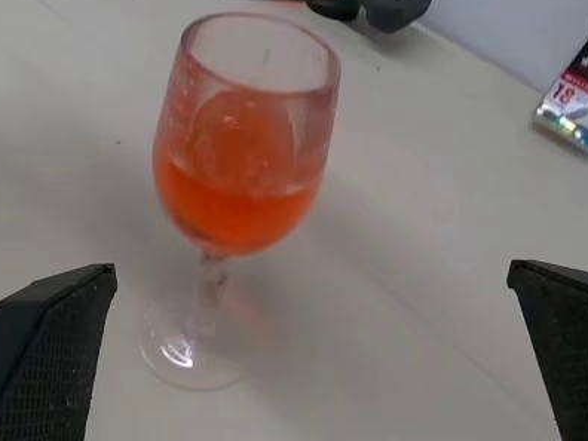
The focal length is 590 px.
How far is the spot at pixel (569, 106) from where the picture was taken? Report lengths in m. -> The z-distance from the camera to the spot at pixel (569, 106) is 0.575 metres.
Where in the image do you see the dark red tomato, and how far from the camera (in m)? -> There isn't a dark red tomato in this view.
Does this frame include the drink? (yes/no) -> Yes
